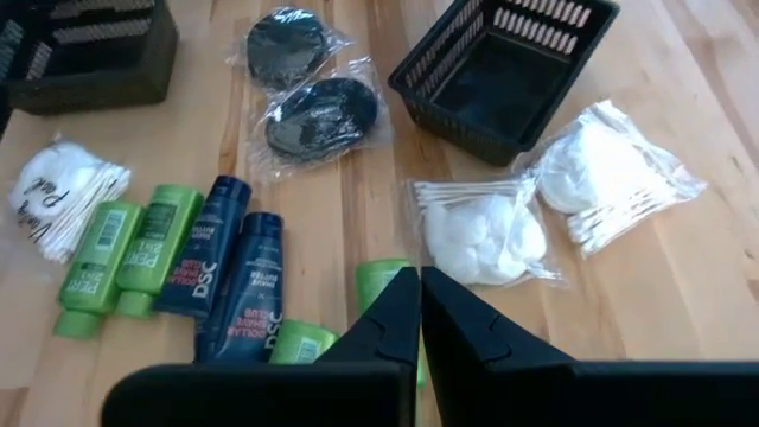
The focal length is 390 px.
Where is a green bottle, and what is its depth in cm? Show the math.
Position in the image: (174, 206)
Edges: (125, 314), (183, 187)
Apparent span = sqrt((183 - 125)^2 + (314 - 187)^2) = 140 px
True span ≈ 9.5 cm
Distance from the camera = focal length * true span / apparent span = 390 * 9.5 / 140 = 26.5 cm
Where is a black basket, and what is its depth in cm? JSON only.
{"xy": [483, 78], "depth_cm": 33.4}
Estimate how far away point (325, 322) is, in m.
0.262
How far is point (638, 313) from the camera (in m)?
0.248
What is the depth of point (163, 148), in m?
0.332
